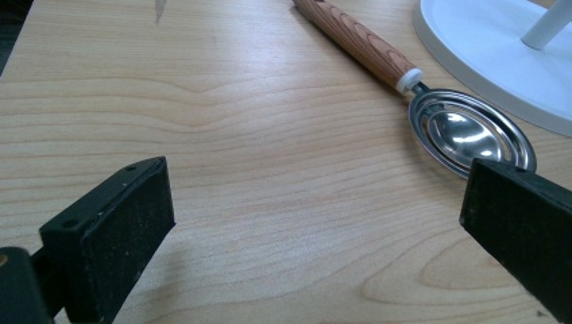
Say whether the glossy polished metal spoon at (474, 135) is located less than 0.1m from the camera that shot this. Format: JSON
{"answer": false}
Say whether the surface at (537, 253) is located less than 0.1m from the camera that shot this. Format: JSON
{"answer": true}
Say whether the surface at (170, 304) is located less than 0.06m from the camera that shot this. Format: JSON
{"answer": false}
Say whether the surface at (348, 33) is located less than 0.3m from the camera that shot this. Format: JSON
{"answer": true}
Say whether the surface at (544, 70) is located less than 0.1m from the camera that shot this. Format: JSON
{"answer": false}
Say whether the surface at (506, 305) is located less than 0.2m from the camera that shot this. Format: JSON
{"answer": true}
